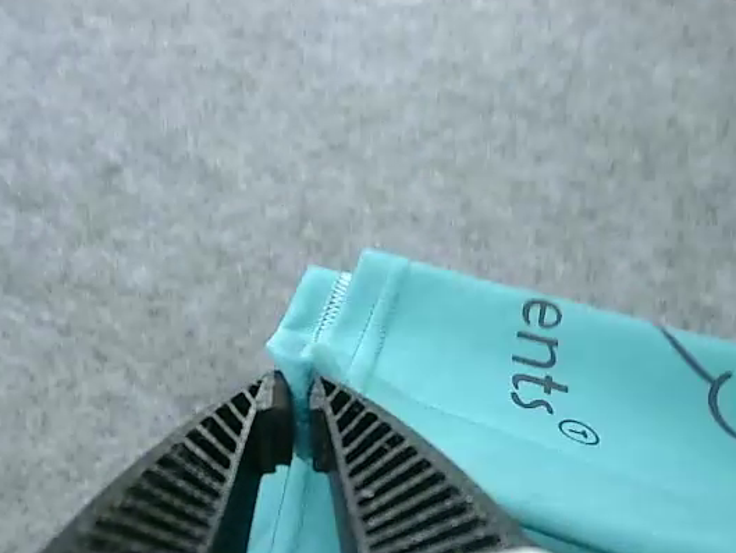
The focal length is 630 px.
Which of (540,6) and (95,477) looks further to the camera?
(540,6)

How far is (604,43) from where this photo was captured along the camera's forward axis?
11.79 inches

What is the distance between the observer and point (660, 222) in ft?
0.815

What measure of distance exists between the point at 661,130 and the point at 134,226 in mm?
219

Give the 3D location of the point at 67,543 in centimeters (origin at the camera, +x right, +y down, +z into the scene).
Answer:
(-3.9, 3.4, 7.9)

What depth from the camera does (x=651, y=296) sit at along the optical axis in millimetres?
232

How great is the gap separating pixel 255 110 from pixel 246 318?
10.3 cm

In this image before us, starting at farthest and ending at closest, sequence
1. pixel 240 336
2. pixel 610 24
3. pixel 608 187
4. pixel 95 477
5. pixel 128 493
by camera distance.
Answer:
pixel 610 24
pixel 608 187
pixel 240 336
pixel 95 477
pixel 128 493

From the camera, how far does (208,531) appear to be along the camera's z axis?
0.085 meters

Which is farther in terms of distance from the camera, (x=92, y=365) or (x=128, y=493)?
(x=92, y=365)

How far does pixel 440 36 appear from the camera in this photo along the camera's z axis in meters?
0.303

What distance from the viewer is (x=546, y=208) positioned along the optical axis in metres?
0.252

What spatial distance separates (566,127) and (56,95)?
22.8 centimetres

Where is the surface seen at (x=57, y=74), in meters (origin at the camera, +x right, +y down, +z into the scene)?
(-0.146, -0.095, 0.293)

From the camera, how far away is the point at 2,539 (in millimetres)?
189

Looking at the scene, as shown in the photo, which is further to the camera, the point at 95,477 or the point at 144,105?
the point at 144,105

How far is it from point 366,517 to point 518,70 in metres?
0.248

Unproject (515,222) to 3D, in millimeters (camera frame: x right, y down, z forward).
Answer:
(57, -21, 249)

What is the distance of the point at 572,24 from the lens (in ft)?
1.007

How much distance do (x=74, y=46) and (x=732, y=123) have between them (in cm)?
29.8

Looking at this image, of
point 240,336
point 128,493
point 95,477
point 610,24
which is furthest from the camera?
point 610,24

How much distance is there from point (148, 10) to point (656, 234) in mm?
258

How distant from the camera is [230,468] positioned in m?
0.098
